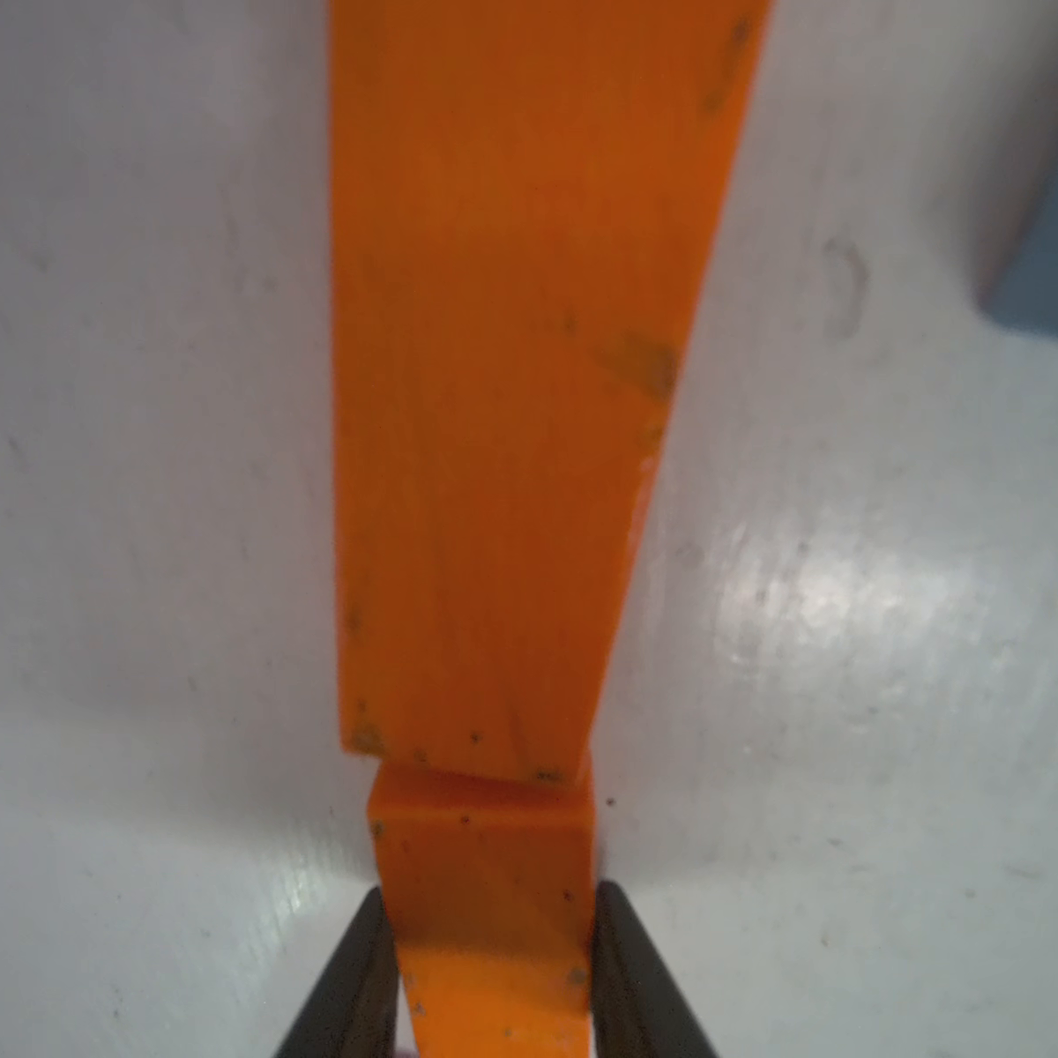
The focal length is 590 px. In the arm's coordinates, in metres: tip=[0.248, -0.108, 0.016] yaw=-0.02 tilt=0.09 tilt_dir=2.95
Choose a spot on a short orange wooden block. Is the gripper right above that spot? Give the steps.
Short orange wooden block: pixel (481, 923)
Spot straight below the gripper: (465, 901)
Gap right in the picture ≈ 0.004 m
Gap up in the picture ≈ 0.013 m (as if seen from straight overhead; perspective puts the point's pixel below the landing spot)
Picture right, in the arm's axes = (cos(yaw), sin(yaw)) = (cos(-0.02), sin(-0.02)) = (1.000, -0.020)
Picture up, in the arm's axes = (-sin(yaw), cos(yaw)) = (0.020, 1.000)
Move = gap right * picture right + gap up * picture up = 0.004 * (1.000, -0.020) + 0.013 * (0.020, 1.000) = (0.004, 0.013) m
Goal = tip + move = (0.248, -0.108) + (0.004, 0.013) = (0.252, -0.095) m
Distance to move = sqrt(0.004^2 + 0.013^2) = 0.014 m
Lined up (within 0.02 m)? 0.014 < 0.02, so yes
